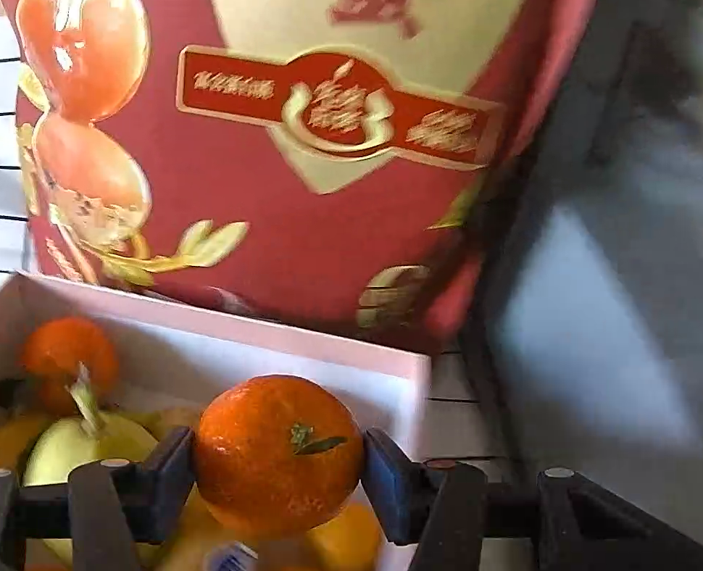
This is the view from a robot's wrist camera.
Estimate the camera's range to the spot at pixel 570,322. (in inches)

Roughly 8.7 inches from the viewpoint.

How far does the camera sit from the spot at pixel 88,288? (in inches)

Estimated at 8.6 inches.

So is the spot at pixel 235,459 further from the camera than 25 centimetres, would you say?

no

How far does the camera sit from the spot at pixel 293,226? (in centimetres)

It's roughly 21.1 centimetres from the lens.

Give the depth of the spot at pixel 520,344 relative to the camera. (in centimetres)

26.3 centimetres or so.

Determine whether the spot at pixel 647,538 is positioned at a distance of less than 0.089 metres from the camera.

yes

